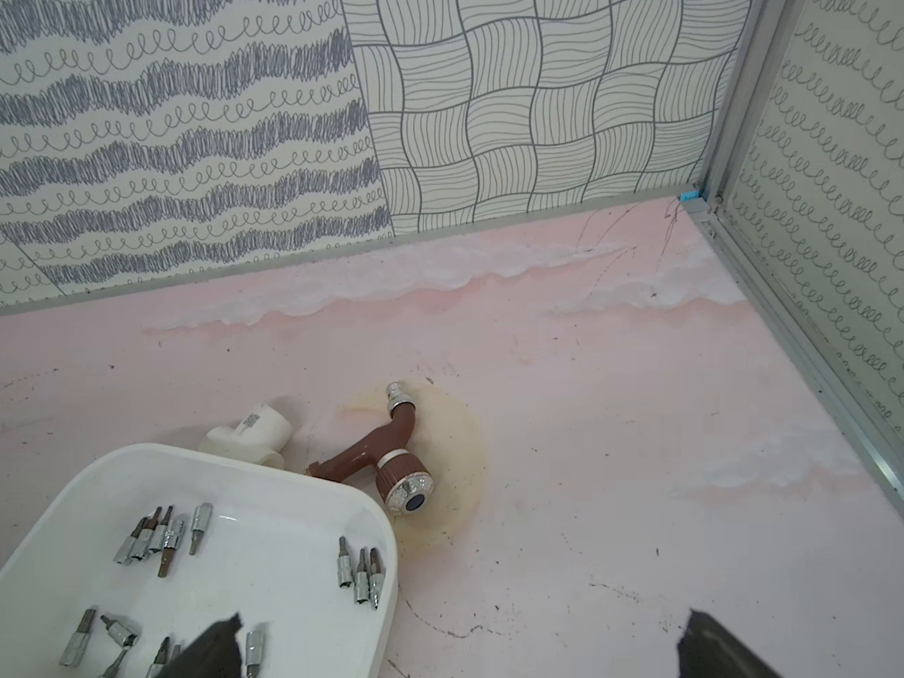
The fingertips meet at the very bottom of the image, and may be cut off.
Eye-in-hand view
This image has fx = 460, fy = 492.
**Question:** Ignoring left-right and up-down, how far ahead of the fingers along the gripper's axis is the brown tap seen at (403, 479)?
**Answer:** ~7.8 inches

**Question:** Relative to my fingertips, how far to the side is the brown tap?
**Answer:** 1.5 inches to the left

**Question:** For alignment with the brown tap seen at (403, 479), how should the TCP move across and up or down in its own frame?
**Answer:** 1.5 inches to the left and 4.7 inches down

